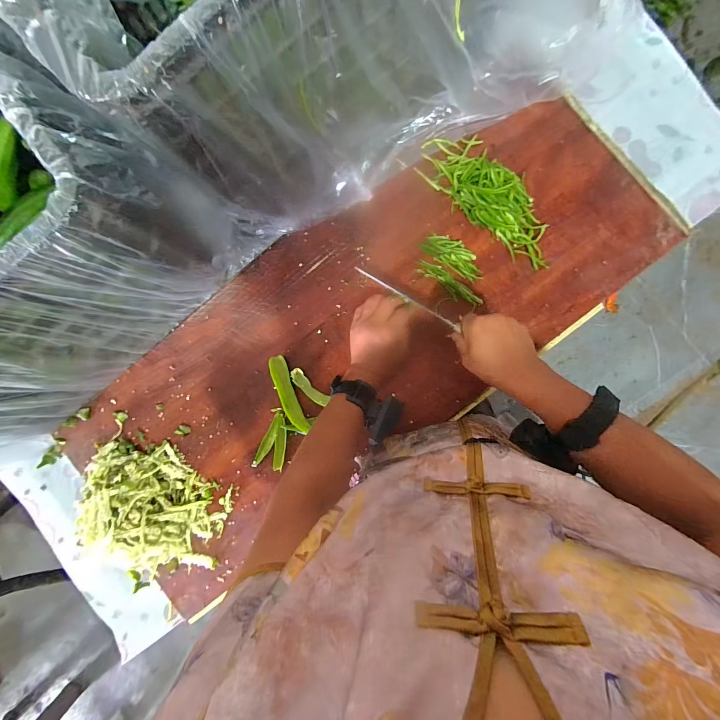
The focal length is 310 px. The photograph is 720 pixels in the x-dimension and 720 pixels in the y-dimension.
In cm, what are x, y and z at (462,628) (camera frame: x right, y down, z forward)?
(5.6, 14.6, 17.0)

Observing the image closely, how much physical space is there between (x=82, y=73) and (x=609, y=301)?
1474 millimetres

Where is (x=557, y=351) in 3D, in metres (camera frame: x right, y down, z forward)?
(0.752, -0.034, 1.194)

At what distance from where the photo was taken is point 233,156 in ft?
1.043

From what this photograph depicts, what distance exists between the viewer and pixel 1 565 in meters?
1.083

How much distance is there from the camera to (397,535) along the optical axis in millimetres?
224

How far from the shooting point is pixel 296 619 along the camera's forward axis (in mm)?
187

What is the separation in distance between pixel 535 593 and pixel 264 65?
1.488ft

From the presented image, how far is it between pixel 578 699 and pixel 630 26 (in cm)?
77.6

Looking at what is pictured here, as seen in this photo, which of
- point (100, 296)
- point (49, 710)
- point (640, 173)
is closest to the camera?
point (100, 296)

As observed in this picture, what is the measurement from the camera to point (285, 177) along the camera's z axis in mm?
385

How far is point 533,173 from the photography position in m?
0.498

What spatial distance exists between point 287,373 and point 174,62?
36.2 centimetres

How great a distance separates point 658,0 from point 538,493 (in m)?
1.969

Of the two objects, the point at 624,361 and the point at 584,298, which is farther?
the point at 624,361

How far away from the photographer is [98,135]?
0.294m

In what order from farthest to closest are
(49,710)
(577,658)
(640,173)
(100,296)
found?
(49,710), (640,173), (100,296), (577,658)

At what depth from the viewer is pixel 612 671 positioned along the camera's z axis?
0.479 feet

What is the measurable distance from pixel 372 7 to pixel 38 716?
2.212 meters

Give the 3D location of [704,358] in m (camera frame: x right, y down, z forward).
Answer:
(1.247, -0.004, 1.132)

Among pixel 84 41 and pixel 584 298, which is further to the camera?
pixel 584 298

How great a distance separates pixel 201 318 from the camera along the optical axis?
51.3 centimetres

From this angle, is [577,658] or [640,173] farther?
[640,173]
